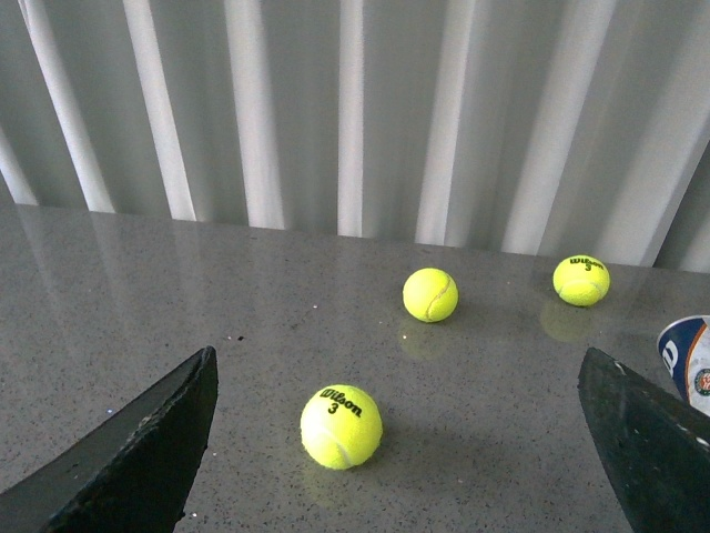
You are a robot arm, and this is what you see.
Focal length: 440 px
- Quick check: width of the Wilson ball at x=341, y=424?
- approximately 0.068 m
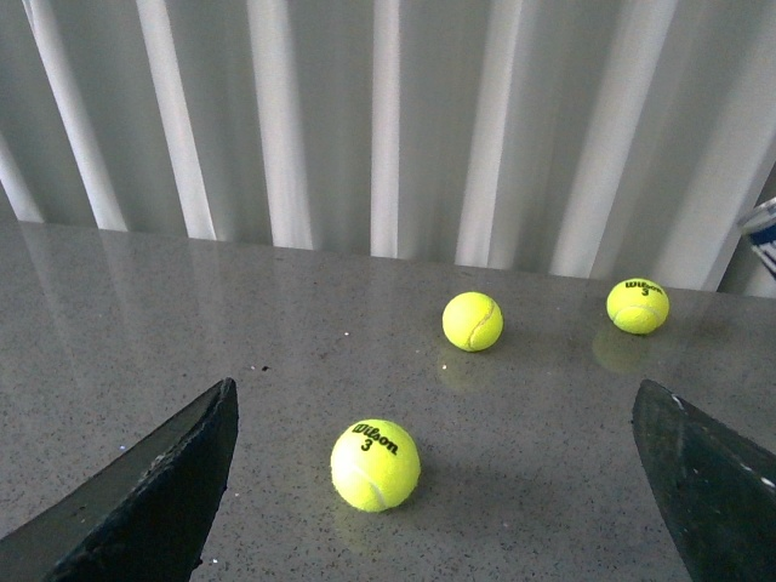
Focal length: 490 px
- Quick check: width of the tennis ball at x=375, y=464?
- approximately 0.067 m
